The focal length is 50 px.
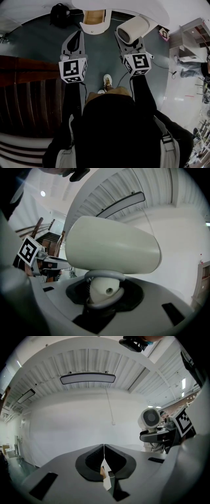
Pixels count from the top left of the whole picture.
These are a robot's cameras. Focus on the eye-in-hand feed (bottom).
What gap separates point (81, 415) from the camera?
1.26 meters

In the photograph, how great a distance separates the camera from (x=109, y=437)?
1.22 meters

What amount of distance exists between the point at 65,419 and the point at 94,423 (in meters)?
0.82

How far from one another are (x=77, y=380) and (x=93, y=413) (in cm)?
92.2

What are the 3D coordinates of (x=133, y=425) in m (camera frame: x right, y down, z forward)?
(0.913, 0.179, 1.446)

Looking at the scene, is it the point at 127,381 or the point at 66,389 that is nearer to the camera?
the point at 66,389

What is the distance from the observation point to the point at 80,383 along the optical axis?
136.5 centimetres

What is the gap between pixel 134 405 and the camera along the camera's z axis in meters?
1.72

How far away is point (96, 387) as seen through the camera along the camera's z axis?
5.366 feet

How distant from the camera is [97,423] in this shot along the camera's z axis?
1.27m

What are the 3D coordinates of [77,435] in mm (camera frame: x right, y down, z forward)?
(-679, 380, 1098)

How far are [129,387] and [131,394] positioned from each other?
369 mm

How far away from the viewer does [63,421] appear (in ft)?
3.69

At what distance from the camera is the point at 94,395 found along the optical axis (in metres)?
1.52

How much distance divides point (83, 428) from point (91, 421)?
0.28m

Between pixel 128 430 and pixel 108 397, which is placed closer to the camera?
pixel 128 430

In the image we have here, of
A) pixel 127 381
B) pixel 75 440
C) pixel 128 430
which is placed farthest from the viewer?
pixel 127 381

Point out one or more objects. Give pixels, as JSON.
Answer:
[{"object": "hair dryer", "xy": [151, 419]}]
